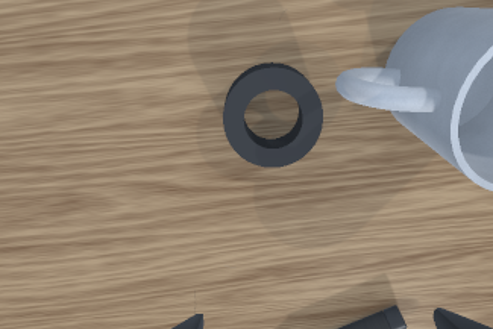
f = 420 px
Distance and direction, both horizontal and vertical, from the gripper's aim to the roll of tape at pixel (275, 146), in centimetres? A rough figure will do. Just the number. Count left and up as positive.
[2, 4]
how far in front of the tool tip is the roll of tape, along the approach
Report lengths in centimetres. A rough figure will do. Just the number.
10
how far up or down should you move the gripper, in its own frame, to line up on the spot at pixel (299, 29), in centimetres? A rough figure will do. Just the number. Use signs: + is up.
10
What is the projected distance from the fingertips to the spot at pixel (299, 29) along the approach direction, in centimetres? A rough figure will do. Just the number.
12
